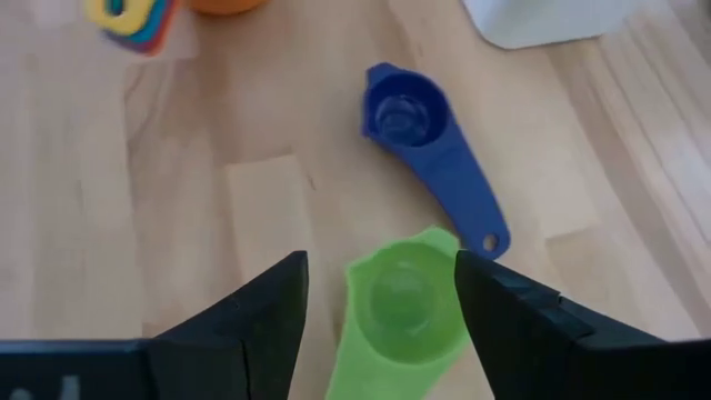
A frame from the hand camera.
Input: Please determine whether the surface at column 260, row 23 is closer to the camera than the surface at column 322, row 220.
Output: no
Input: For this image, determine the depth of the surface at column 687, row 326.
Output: Maybe 0.224 m.
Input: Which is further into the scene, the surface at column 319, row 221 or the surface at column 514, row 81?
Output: The surface at column 514, row 81 is the farther one.
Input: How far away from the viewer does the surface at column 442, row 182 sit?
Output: 0.208 m from the camera.
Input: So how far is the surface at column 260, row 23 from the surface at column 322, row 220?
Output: 0.148 m
